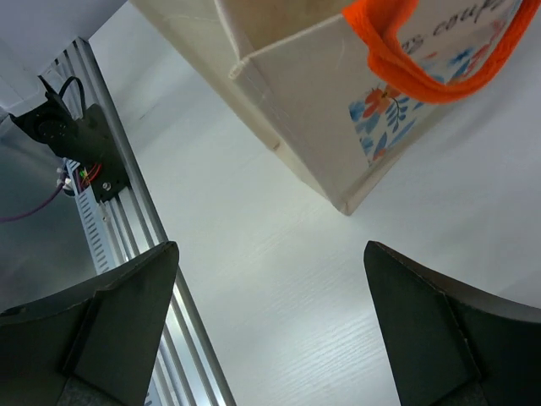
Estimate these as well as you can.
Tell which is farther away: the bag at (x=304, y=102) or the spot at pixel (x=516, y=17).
spot at pixel (x=516, y=17)
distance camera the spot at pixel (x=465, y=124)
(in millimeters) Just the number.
361
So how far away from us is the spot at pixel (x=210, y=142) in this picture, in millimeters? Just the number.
497
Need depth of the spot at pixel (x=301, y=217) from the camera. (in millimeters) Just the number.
413
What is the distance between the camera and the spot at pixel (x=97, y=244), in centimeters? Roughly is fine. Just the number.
54
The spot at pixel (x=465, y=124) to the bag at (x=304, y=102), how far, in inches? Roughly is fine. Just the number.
10
